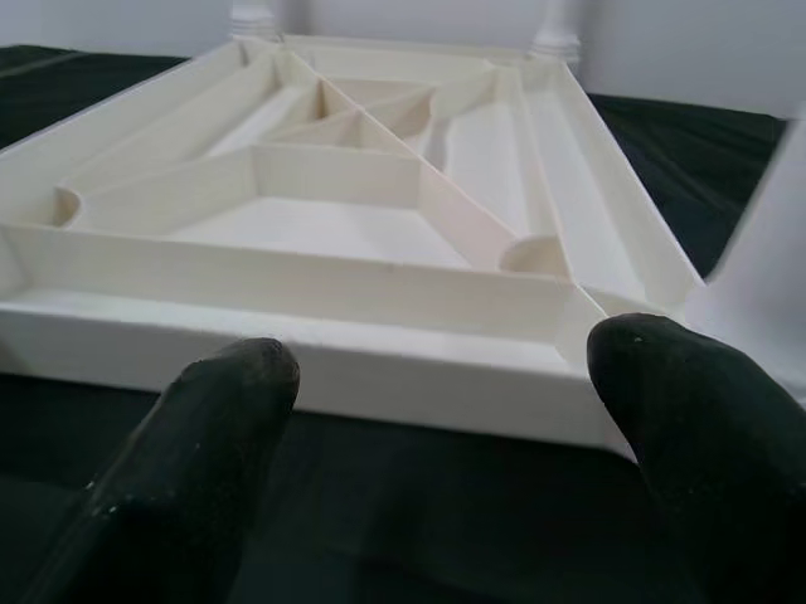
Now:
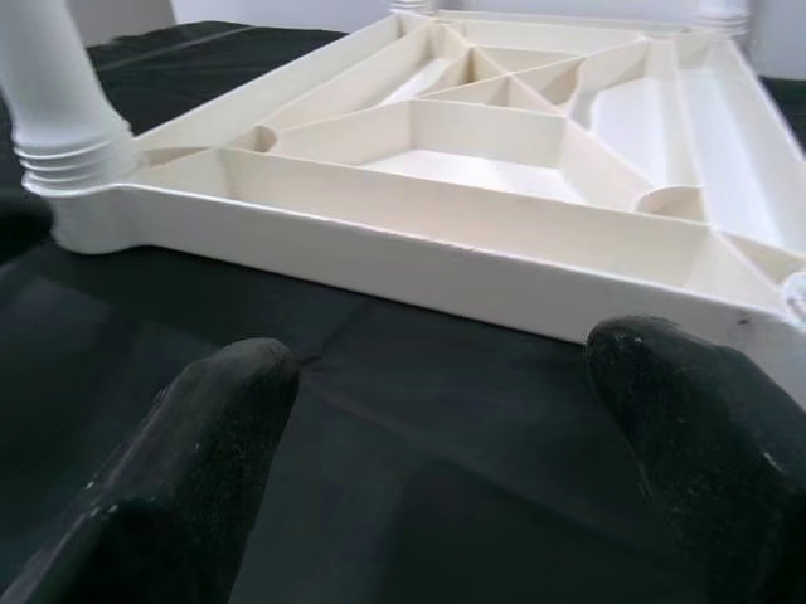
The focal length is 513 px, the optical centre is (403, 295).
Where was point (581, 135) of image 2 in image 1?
[438, 178]
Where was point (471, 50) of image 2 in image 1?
[320, 82]
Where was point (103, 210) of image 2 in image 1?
out of view
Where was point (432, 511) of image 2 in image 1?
out of view
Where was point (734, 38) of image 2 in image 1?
[571, 65]
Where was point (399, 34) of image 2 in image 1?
[243, 62]
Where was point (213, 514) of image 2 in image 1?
on the gripper
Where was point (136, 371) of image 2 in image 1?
out of view
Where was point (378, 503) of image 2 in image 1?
out of view
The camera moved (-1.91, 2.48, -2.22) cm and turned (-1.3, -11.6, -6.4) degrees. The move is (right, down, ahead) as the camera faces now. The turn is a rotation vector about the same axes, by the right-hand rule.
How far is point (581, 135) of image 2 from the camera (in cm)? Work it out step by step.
In image 1: (438, 178)
Lens distortion: small
Without the rotation = (438, 178) rotated by (1.3, 11.6, 6.4) degrees = (560, 172)
Shift in y = 172 − 135 = 37 px
Pixels from centre = 172 − 295 = -123 px
Depth = (focal length × move down − pixels from centre × move ahead) ÷ shift = (513 × 2.48 − (-123) × (-2.22)) ÷ 37 = (1272.24 − 273.06) ÷ 37 = 999.18 ÷ 37 = 27.0 cm
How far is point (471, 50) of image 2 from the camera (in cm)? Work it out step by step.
In image 1: (320, 82)
Lens distortion: small
Without the rotation = (320, 82) rotated by (1.3, 11.6, 6.4) degrees = (449, 68)
Shift in x = 449 − 471 = -22 px
Pixels from centre = 449 − 403 = 46 px
Depth = (focal length × move right − pixels from centre × move ahead) ÷ shift = (513 × (-1.91) − 46 × (-2.22)) ÷ (-22) = (-979.83 − (-102.12)) ÷ (-22) = -877.71 ÷ (-22) = 39.9 cm
